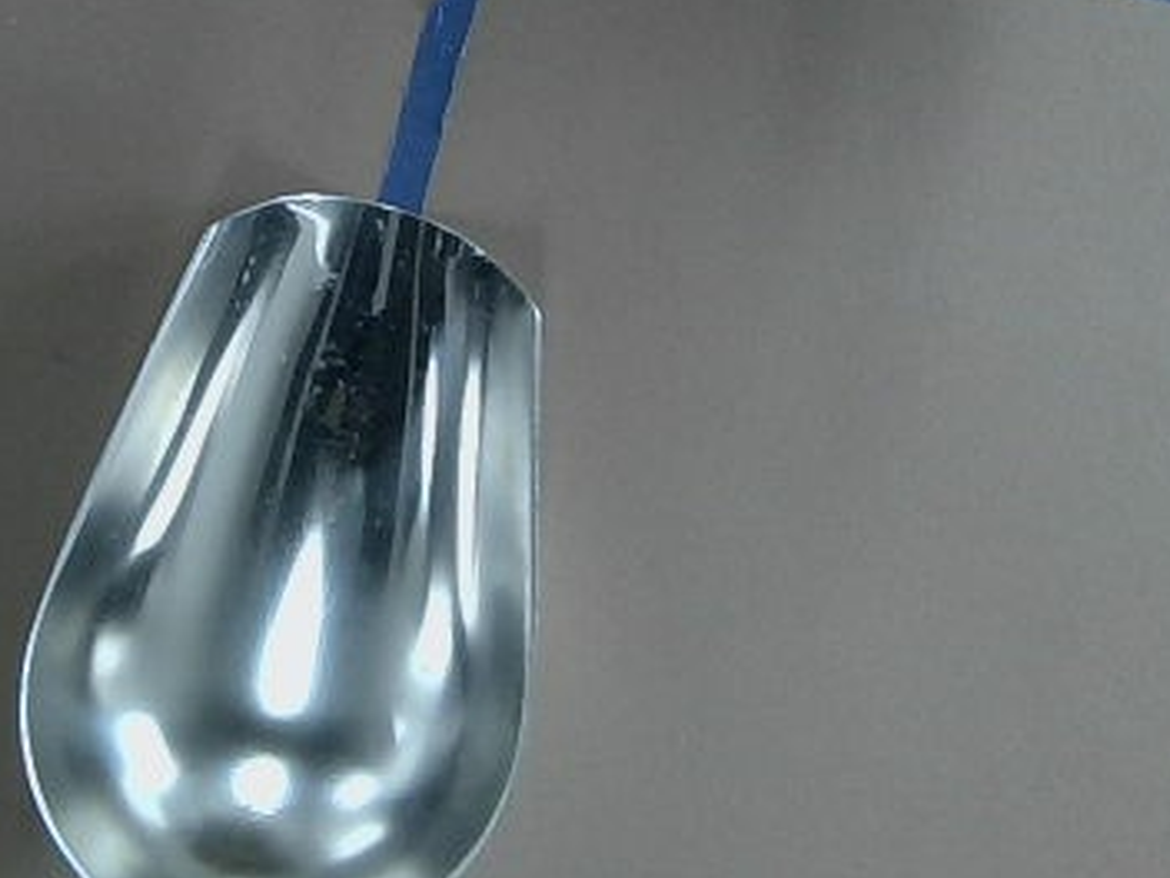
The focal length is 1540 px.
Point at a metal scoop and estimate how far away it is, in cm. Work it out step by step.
Pixel: (284, 616)
Endpoints: (38, 624), (524, 678)
Apparent size = √((524 − 38)² + (678 − 624)²) = 489 px
Actual size ≈ 9.7 cm
Depth = focal length × actual size / apparent size = 1540 × 9.7 / 489 = 30.5 cm
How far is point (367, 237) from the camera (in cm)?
31.9
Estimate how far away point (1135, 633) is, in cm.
33.6
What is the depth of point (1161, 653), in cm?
33.6
